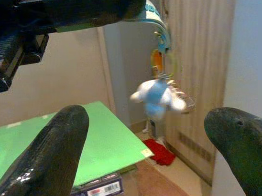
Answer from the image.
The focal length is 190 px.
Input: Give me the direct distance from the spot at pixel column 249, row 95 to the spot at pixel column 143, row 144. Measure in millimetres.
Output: 311 millimetres
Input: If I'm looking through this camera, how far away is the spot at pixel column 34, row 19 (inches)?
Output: 4.3 inches
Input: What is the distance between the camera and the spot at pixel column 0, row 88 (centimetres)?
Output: 9.1 centimetres
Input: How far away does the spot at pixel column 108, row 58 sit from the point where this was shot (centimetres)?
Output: 114.7 centimetres
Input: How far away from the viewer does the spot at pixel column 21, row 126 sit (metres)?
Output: 0.729 metres
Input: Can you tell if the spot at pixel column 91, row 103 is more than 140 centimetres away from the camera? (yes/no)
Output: no
